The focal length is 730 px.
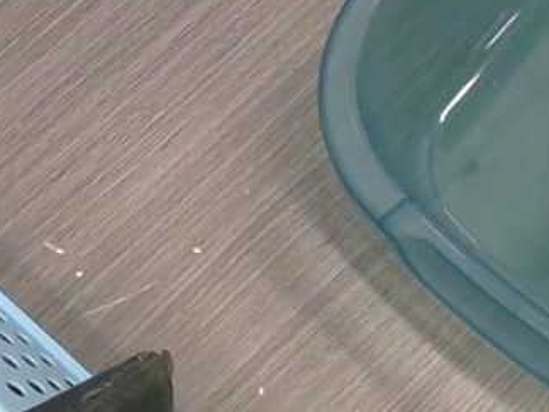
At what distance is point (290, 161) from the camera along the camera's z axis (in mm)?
362

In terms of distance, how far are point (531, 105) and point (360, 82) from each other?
11.6 cm

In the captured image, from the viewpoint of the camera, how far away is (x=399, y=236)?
0.863 ft

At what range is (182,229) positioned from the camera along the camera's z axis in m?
0.361

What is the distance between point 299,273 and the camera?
13.72 inches

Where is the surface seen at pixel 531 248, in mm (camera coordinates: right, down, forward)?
(123, 20, 337)

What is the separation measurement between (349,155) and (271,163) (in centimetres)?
9.3

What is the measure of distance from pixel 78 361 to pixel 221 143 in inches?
4.81

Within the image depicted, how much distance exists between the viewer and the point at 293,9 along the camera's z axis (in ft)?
1.250

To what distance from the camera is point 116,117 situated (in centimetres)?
37.8

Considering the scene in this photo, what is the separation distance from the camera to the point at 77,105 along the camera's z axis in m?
0.382

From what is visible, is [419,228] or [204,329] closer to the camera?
[419,228]

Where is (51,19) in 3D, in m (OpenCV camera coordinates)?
(-0.107, -0.090, 0.395)

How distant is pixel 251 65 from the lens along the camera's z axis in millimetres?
376

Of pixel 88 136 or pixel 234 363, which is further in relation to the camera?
pixel 88 136

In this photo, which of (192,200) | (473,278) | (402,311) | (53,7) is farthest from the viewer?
(53,7)

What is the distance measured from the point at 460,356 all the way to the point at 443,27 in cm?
16.0

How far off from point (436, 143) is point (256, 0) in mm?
115

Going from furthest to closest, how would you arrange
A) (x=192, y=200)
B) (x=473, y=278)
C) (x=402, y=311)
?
(x=192, y=200) > (x=402, y=311) > (x=473, y=278)

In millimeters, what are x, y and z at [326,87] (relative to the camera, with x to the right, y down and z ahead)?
(21, -44, 283)

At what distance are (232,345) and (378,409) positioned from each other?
74mm

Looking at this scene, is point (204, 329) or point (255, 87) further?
point (255, 87)

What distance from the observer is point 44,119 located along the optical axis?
38.2cm
